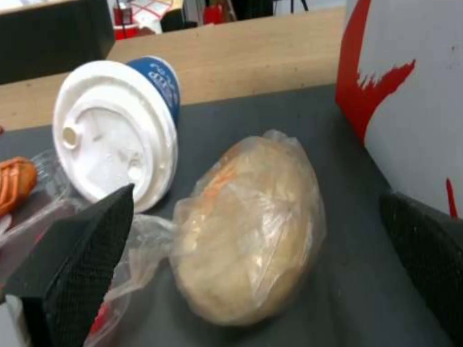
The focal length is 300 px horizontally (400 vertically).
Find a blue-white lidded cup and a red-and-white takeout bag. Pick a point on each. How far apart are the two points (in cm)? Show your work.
Blue-white lidded cup: pixel (120, 127), depth ~ 20.0 cm
Red-and-white takeout bag: pixel (442, 84), depth ~ 13.4 cm
Difference in the image plane ~ 17.2 cm
Depth difference = 20.0 - 13.4 = 6.6 cm
Total distance = sqrt(difference in the image plane**2 + depth difference**2) = sqrt(17.2**2 + 6.6**2) = 18.4 cm
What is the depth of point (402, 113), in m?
0.169
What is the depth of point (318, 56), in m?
0.395
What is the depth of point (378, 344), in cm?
15.3
